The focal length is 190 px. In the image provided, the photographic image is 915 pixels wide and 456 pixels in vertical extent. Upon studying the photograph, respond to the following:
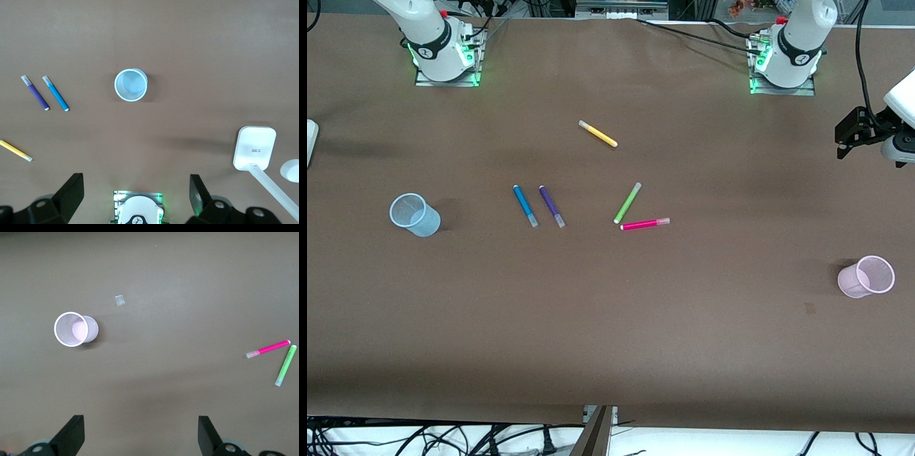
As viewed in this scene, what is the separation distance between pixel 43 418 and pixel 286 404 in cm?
77.6

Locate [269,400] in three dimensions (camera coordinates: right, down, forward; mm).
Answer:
(373, 174, 584)

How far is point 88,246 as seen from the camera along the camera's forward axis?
22.82 inches

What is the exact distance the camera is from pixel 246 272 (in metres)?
0.560

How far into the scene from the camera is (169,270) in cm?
57.2

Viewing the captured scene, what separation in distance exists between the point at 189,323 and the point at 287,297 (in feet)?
0.985

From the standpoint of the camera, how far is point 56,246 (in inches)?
23.02

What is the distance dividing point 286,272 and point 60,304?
26.76 inches

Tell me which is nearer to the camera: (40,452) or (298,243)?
(40,452)

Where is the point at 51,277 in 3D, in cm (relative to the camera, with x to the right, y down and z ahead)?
(-29.6, -20.2, 59.3)

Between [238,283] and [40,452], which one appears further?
[238,283]

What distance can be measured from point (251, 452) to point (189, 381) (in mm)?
307

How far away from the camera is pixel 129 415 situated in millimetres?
613

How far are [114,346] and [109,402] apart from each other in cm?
17.8

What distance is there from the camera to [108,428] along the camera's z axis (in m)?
0.620

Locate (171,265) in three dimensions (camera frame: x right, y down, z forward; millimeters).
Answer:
(64, -231, 570)

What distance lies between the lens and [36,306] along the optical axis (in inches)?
23.71

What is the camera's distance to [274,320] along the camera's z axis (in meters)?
0.565

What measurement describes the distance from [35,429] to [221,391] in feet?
2.008

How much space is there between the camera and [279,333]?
567mm

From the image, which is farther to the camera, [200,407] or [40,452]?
[200,407]
